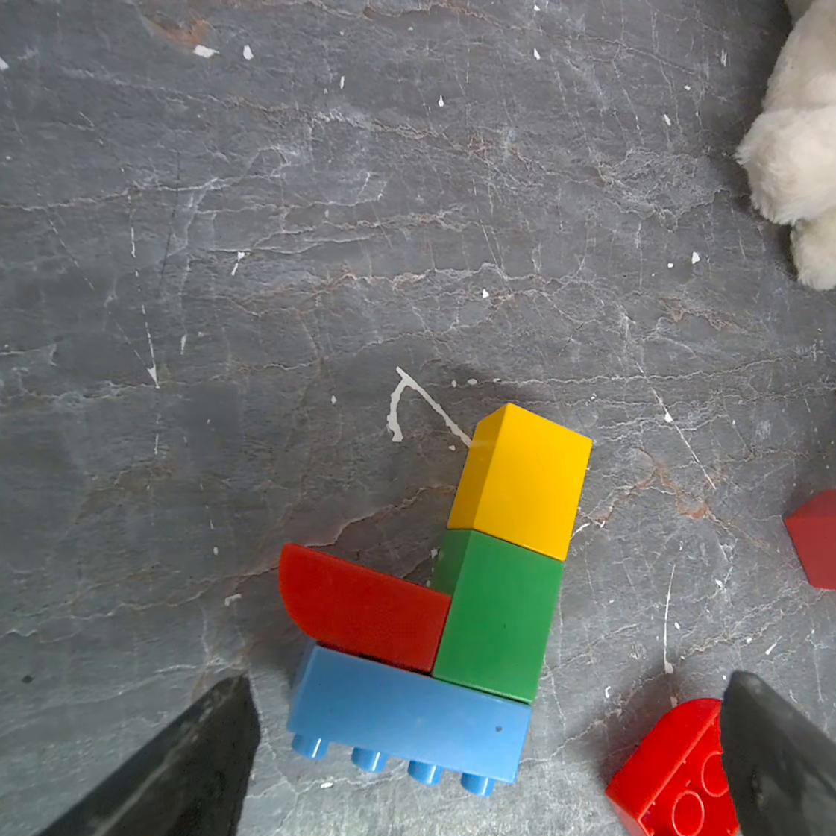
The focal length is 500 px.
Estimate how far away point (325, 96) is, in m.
0.190
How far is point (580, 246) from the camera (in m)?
0.217
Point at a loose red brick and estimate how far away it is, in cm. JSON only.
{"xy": [670, 791], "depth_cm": 16.6}
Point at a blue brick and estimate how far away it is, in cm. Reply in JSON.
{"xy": [408, 720], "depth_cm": 13.2}
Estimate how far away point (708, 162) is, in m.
0.254
